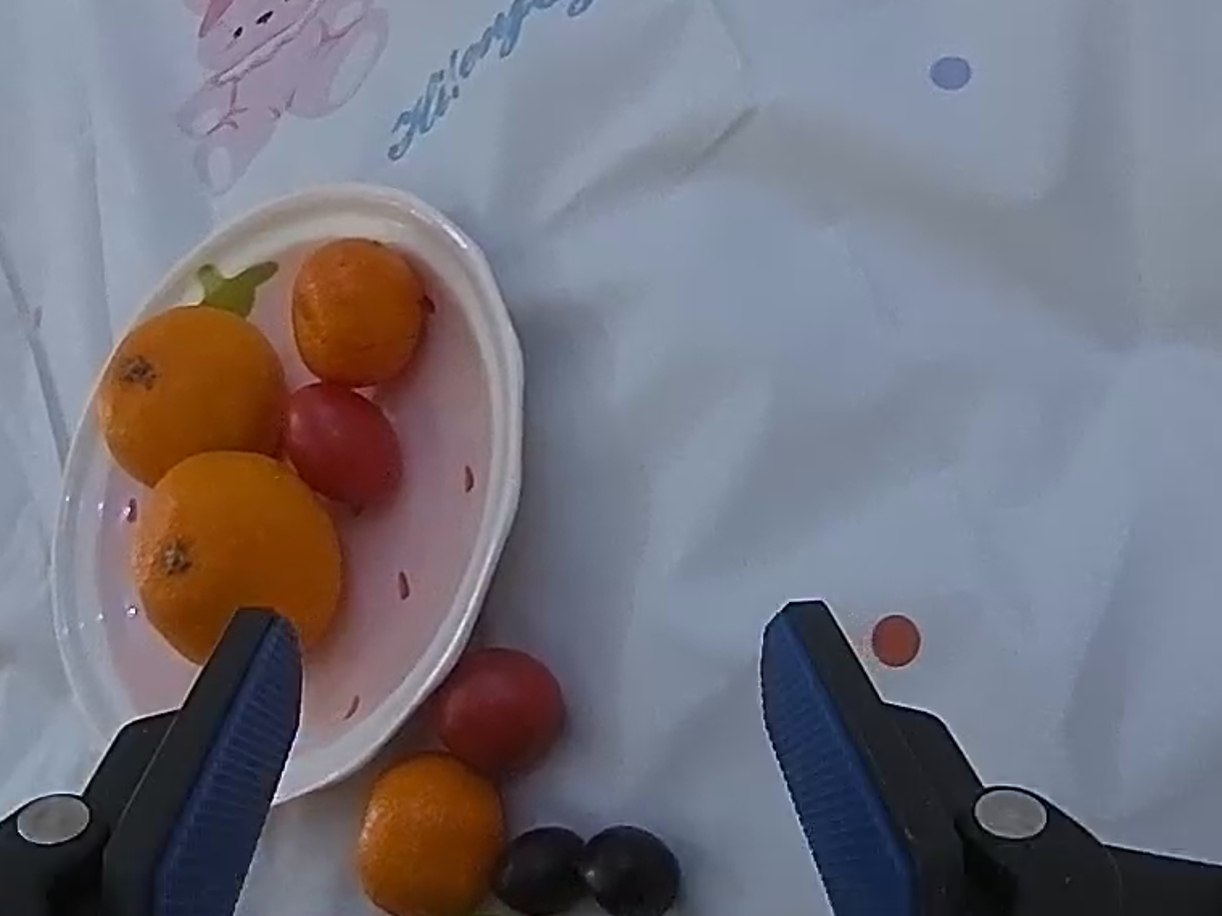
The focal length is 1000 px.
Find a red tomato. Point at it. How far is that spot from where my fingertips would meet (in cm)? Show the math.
Where the fingertips would meet: pixel (539, 646), depth: about 12.9 cm
Red tomato: pixel (493, 709), depth: about 22.6 cm
Ahead = object depth - fingertip depth = 22.6 - 12.9 = 9.7 cm
Right of the fingertips: about -1.0 cm
Down from the fingertips: about 4.3 cm
Straight-line distance = sqrt(ahead^2 + right^2 + down^2) = sqrt(9.7^2 + (-1.0)^2 + 4.3^2) = 10.7 cm
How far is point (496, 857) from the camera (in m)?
0.216
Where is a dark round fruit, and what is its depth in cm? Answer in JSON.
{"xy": [628, 868], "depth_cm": 19.4}
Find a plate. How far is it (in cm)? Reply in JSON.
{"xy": [422, 556], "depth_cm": 27.6}
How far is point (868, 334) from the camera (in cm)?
21.4
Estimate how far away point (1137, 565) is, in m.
0.163
